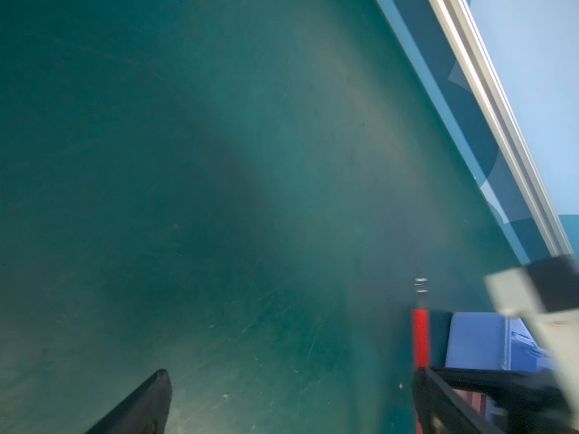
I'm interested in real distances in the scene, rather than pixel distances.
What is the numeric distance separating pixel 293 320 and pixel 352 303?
73mm

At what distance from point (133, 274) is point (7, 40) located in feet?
0.45

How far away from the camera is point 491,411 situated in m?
0.15

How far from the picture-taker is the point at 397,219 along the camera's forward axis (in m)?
0.31

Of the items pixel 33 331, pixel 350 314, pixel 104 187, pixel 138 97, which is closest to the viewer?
pixel 33 331

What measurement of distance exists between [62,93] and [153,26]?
82mm

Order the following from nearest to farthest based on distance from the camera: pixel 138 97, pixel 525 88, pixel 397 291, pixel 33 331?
pixel 33 331
pixel 138 97
pixel 397 291
pixel 525 88

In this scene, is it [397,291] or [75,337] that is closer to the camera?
[75,337]

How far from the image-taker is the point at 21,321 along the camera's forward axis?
0.392ft

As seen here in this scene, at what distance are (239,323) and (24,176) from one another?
148 millimetres

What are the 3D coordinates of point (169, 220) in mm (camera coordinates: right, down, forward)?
(-81, 3, 166)

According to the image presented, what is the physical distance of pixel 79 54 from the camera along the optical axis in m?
0.16

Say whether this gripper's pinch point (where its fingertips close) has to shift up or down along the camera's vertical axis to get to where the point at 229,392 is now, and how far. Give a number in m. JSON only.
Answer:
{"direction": "down", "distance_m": 0.059}

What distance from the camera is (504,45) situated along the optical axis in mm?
384

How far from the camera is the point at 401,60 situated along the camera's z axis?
0.40 m

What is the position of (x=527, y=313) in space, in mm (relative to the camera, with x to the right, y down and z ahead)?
(140, 53, 138)

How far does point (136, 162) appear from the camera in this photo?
0.16 m

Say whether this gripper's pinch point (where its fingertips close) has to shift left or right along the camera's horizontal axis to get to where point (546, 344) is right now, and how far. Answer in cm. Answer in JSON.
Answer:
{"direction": "right", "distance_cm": 14.4}

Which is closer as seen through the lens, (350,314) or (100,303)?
(100,303)

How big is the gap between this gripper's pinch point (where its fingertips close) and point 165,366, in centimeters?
10.1

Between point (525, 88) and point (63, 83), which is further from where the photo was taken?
point (525, 88)

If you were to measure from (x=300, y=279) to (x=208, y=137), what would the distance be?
0.13 m

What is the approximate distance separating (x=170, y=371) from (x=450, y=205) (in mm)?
448

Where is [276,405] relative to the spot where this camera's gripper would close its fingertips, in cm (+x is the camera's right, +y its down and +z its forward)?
(-1.0, 8.0, 8.8)

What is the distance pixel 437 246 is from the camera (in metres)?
0.36

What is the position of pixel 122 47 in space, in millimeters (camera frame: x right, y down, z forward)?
(-113, -107, 173)

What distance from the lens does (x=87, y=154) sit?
14.9cm
